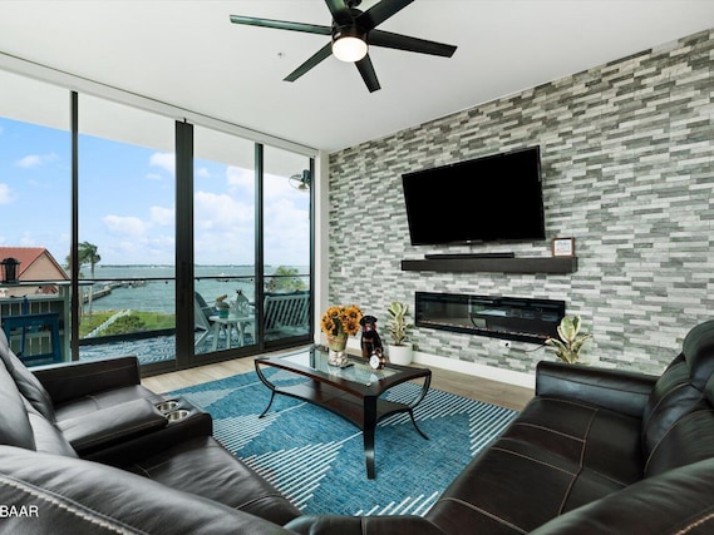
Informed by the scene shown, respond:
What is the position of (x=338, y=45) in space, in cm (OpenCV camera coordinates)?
(-11, -129, 205)

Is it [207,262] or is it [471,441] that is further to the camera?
[207,262]

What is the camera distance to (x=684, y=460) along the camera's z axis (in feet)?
3.20

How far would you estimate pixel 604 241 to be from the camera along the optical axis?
308 cm

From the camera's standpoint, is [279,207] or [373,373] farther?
[279,207]

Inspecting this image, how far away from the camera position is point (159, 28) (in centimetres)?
246

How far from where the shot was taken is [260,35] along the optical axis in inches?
102

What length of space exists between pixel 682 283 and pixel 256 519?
347 cm

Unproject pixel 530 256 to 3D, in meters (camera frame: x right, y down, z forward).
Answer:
(1.65, -0.11, 3.49)

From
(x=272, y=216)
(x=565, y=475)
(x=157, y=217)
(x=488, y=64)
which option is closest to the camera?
(x=565, y=475)

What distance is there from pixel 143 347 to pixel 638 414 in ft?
15.1

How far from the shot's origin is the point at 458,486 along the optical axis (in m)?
1.19

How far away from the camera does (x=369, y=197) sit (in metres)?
4.80

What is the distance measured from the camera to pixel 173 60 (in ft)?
9.37

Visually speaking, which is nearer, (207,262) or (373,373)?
(373,373)

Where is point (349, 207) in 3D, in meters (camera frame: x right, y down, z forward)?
(-0.12, -0.86, 5.06)

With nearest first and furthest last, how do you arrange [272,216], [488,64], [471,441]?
[471,441] → [488,64] → [272,216]

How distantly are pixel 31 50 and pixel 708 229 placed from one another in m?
5.27

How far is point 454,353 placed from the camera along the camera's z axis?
13.0 ft

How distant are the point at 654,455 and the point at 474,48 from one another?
9.18 feet

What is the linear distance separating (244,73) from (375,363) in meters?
2.71

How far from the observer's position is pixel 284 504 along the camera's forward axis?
1062 millimetres

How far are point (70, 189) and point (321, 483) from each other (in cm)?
334
